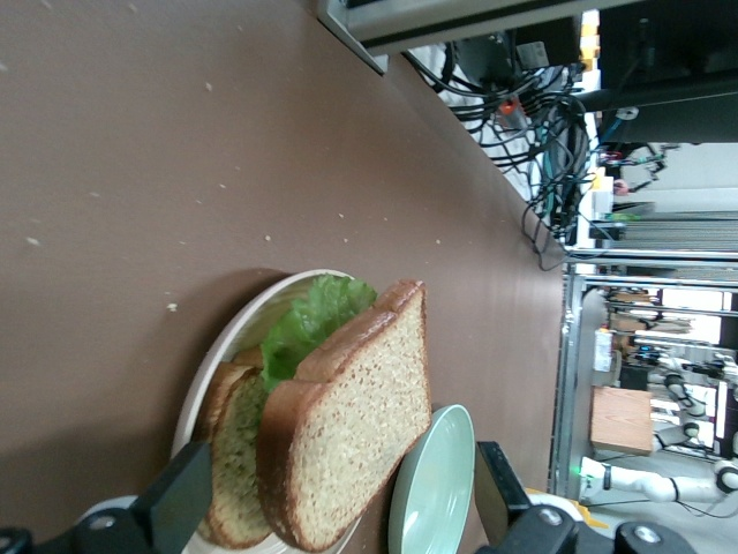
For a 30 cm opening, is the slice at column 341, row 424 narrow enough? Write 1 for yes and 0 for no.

1

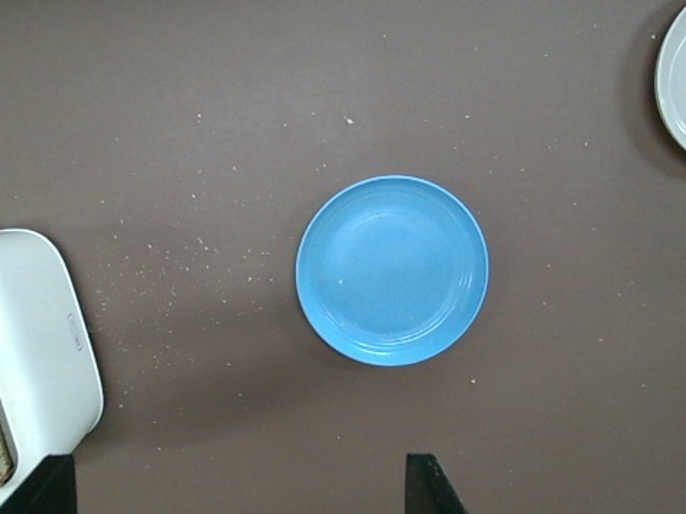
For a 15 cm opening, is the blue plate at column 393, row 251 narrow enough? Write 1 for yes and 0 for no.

0

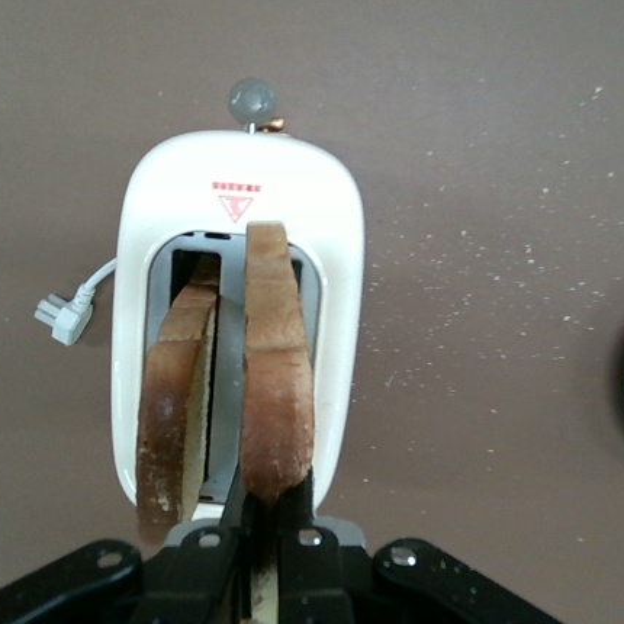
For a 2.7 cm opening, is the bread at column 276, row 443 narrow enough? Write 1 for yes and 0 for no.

1

